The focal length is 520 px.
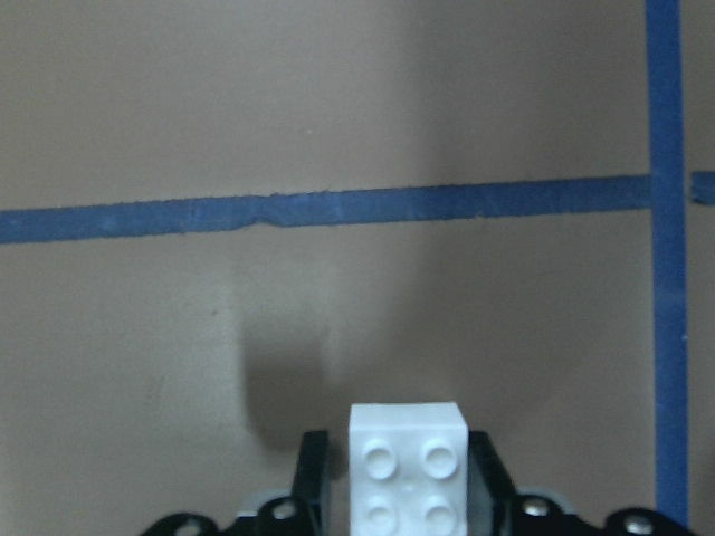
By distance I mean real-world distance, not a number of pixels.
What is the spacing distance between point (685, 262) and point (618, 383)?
42 mm

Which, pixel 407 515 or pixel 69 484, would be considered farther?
pixel 69 484

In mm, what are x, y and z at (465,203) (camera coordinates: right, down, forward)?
(32, -20, 158)

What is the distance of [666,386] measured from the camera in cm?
16.1

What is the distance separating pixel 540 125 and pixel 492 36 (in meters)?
0.030

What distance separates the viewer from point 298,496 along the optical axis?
11.8 cm

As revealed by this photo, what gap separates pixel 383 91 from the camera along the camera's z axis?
156 millimetres

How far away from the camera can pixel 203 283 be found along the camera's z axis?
0.161 metres

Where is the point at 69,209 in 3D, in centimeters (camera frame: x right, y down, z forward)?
(-9.0, -1.9, 16.0)

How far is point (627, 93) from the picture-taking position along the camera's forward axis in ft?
0.509

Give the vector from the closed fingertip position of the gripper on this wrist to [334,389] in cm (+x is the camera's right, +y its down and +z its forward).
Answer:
(-2.1, -2.0, 0.3)

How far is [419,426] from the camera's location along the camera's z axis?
144 mm

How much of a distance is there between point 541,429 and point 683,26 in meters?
0.129

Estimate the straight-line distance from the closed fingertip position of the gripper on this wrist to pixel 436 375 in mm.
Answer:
27

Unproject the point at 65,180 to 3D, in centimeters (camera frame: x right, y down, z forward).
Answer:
(-9.1, -2.8, 15.9)

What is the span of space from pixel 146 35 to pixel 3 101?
4.9 centimetres

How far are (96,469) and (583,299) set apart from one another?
163 mm

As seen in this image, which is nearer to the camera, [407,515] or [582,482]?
[407,515]

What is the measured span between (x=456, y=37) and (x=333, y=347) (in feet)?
0.332

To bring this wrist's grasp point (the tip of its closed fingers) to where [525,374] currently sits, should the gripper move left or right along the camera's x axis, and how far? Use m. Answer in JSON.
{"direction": "right", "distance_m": 0.039}

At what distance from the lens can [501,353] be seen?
0.161m

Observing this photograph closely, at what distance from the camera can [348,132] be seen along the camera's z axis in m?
0.157

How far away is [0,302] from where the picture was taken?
16.2 cm
